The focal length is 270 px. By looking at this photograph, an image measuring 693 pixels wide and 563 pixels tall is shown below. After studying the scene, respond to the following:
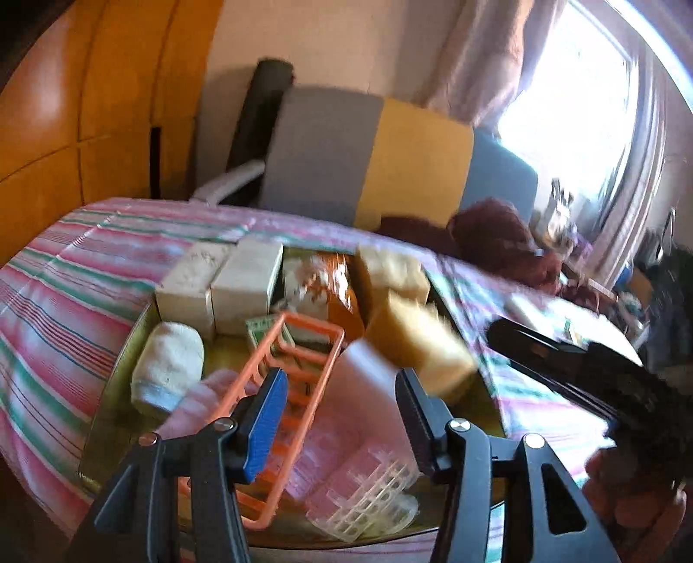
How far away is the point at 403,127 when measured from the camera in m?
0.803

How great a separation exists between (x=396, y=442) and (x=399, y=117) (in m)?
1.020

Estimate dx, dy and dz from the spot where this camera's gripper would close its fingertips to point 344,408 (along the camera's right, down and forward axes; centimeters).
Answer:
(0.2, 3.2, 2.8)

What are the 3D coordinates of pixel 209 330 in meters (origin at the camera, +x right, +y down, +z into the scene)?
(-0.113, 0.024, 0.208)

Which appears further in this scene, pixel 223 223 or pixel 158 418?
pixel 223 223

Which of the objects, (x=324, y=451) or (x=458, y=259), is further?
(x=458, y=259)

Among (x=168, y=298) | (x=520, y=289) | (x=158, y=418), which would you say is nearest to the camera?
(x=158, y=418)

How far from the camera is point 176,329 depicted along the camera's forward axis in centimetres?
16.6

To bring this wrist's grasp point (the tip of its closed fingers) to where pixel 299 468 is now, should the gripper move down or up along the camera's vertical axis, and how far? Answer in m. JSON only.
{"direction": "down", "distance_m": 0.060}

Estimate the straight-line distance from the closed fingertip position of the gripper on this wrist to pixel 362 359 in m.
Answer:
0.035

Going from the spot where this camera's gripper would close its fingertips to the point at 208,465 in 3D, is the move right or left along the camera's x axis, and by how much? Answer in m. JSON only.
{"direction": "left", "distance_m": 0.035}

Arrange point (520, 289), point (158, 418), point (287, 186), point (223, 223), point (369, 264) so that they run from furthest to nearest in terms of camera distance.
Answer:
1. point (287, 186)
2. point (520, 289)
3. point (223, 223)
4. point (369, 264)
5. point (158, 418)

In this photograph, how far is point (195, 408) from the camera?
13.1 centimetres

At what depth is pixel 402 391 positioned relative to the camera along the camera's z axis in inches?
3.88

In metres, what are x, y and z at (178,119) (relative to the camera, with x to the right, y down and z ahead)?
(-0.706, -0.797, 0.791)

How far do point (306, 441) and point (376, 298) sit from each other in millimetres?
142

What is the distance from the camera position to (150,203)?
43.7cm

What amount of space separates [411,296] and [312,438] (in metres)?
0.158

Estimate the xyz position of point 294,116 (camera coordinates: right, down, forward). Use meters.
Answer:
(-0.170, -0.687, 0.799)

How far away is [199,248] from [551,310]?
658 mm

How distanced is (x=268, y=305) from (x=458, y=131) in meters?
1.019

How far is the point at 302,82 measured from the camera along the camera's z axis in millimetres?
878

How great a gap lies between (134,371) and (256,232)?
31.1cm

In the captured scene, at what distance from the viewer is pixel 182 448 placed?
2.55 inches

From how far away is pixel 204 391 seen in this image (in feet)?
0.466

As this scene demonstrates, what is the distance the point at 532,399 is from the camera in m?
0.244

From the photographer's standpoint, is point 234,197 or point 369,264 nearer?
point 369,264
